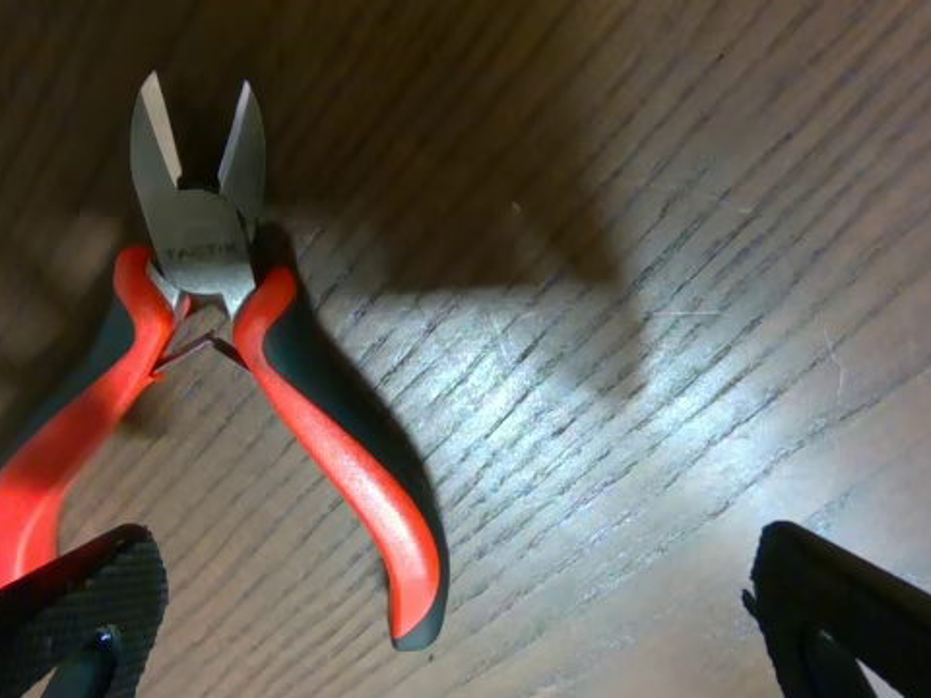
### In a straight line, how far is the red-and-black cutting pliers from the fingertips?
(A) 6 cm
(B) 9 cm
(A)

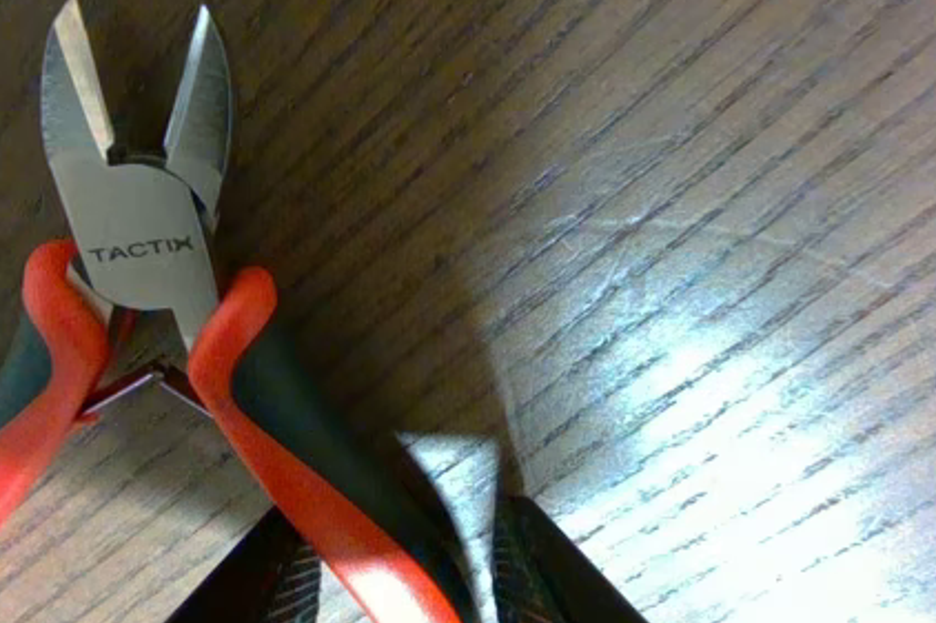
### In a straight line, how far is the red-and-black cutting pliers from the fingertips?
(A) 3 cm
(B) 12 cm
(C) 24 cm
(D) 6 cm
(D)

